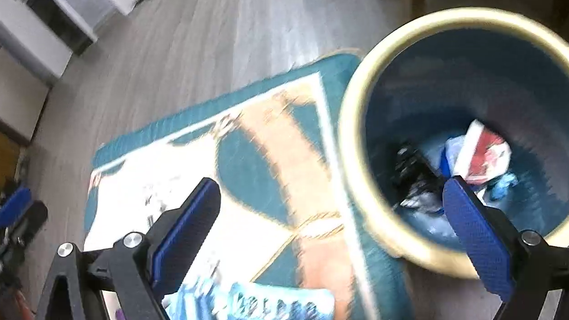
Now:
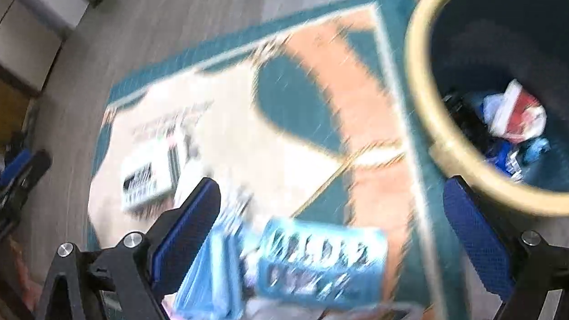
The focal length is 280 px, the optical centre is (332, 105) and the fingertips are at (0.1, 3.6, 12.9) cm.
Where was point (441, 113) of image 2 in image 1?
[373, 187]
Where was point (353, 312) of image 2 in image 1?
out of view
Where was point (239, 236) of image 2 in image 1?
[211, 295]
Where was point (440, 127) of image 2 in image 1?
[373, 200]
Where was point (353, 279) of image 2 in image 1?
out of view
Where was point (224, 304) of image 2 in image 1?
out of view
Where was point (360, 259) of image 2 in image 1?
[310, 316]
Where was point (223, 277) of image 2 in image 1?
out of view
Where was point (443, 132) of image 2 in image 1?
[376, 204]
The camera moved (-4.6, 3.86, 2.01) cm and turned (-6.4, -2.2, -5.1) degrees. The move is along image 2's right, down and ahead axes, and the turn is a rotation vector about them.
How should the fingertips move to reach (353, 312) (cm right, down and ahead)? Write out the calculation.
Same point in image 1: out of view, so can't triangulate
Estimated depth ≈ 16.5 cm
Right of the camera ≈ 1.6 cm
Down from the camera ≈ 15.3 cm
From the fingertips = (right, down, depth) - fingertips = (1.6, 15.3, 16.5) - (0.1, 3.6, 12.9) = (1.5, 11.7, 3.6) cm
Would the fingertips close on that exact spot? no
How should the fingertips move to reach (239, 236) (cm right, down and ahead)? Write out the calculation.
Same point in image 1: (211, 295)
Lens distortion: too large to triangulate
Estimated depth ≈ 21.6 cm
Right of the camera ≈ -8.1 cm
Down from the camera ≈ 11.4 cm
From the fingertips = (right, down, depth) - fingertips = (-8.1, 11.4, 21.6) - (0.1, 3.6, 12.9) = (-8.2, 7.8, 8.7) cm
Would the fingertips close on that exact spot? no
